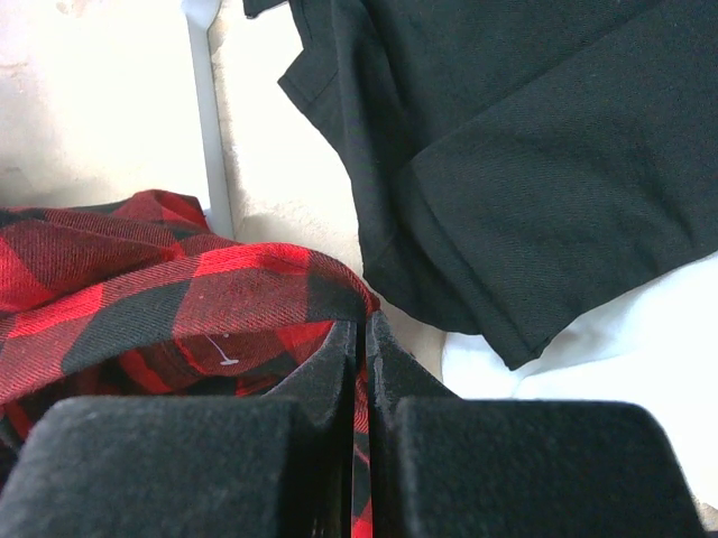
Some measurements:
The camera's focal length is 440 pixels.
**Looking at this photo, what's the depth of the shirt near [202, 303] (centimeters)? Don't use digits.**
thirteen centimetres

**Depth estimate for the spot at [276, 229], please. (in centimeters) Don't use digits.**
twenty-six centimetres

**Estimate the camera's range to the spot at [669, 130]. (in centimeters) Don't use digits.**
fifteen centimetres

